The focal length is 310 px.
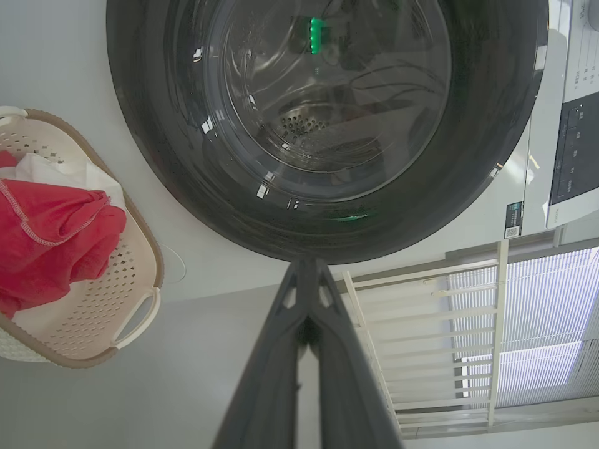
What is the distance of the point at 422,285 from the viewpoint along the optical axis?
1.732 metres

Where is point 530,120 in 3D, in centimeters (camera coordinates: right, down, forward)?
(29.7, -13.4, 37.9)

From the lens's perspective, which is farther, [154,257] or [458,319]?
[458,319]

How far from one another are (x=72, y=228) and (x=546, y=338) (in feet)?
8.357

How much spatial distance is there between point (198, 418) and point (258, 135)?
2.351 feet

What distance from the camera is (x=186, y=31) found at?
0.384 m

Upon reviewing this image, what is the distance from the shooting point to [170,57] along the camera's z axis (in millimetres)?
396

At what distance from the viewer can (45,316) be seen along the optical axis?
0.425 m

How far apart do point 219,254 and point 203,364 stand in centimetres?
44.1

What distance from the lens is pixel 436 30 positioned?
352mm

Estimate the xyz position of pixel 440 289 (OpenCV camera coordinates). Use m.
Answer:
(0.823, 0.378, 1.723)

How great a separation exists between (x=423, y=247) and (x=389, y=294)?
1413 mm

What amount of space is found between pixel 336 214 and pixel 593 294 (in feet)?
6.882

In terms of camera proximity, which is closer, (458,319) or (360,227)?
(360,227)

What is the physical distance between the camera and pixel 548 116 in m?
0.375

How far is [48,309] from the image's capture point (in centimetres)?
43.5

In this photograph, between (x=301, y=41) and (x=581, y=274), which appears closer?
(x=301, y=41)

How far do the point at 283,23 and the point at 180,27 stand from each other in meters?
0.127

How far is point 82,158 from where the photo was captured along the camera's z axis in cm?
43.5

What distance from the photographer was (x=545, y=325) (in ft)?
5.978

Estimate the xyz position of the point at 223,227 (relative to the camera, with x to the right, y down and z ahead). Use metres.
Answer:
(-0.118, 0.006, 0.481)
